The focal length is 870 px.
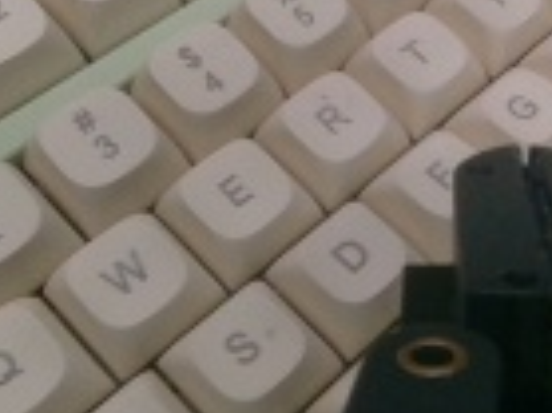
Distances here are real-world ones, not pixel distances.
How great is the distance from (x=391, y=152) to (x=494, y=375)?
0.071 metres

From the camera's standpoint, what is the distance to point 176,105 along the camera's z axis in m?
0.132

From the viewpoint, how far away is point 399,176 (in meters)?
0.128

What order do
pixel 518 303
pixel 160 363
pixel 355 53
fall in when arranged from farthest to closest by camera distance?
pixel 355 53, pixel 160 363, pixel 518 303

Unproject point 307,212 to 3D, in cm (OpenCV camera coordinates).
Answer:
(0.5, 0.1, 12.8)

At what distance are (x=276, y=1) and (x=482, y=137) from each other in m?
0.040

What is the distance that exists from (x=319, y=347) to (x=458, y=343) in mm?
48

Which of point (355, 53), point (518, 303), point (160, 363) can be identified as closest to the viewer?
point (518, 303)

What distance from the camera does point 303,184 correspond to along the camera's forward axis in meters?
0.131

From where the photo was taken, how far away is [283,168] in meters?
0.132

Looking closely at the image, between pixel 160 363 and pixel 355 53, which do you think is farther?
pixel 355 53

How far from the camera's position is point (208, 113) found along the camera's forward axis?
132 mm

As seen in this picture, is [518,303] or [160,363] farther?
[160,363]

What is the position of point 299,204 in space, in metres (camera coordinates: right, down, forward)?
(0.004, 0.000, 0.127)

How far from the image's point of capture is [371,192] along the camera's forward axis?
0.128 m

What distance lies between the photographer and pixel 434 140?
131mm

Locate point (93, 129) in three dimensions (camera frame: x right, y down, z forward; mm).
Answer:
(-25, -11, 130)

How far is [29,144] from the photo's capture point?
13.2 cm

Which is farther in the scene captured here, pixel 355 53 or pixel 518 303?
pixel 355 53

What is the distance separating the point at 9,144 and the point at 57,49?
0.017 m

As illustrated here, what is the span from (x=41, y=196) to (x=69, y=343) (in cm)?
2.1

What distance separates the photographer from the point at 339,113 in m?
0.133

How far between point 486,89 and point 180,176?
0.165 ft
